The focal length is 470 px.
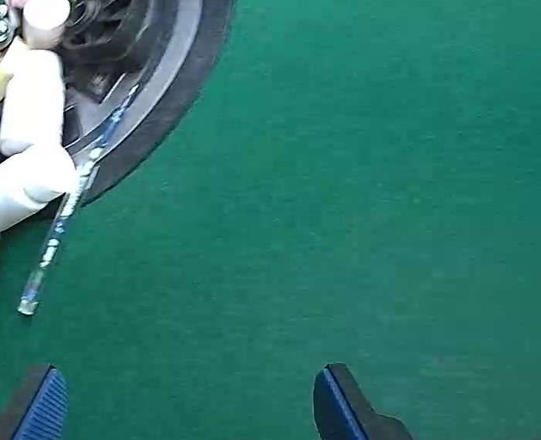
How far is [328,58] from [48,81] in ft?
0.504

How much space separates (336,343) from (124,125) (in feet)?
0.505

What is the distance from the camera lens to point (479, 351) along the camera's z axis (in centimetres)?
14.2

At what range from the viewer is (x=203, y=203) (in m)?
0.202

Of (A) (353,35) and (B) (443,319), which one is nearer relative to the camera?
(B) (443,319)

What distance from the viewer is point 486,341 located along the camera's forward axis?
0.142m

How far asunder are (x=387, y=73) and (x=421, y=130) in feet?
0.098

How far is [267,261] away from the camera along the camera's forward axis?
0.182m

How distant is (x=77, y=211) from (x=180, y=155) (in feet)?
0.214

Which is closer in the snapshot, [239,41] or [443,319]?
[443,319]

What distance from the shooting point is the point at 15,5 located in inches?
9.85

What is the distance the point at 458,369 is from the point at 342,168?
8.5 cm

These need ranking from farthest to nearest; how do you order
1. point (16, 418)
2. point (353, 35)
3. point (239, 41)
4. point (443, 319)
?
point (239, 41) → point (353, 35) → point (443, 319) → point (16, 418)

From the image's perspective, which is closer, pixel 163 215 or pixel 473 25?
pixel 473 25

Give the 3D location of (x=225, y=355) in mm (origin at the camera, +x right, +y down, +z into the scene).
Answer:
(-17, 52, 177)

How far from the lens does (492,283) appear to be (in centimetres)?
14.7

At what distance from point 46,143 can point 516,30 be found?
231mm

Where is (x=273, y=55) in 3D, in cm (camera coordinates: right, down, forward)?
(0.3, -7.6, 21.1)

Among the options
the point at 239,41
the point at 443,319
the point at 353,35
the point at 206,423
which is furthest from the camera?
the point at 239,41

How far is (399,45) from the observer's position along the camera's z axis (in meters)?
0.186

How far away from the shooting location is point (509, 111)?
0.160 metres

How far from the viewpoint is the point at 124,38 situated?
0.220 meters

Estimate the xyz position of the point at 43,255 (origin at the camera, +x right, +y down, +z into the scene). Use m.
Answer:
(-0.121, 0.018, 0.233)
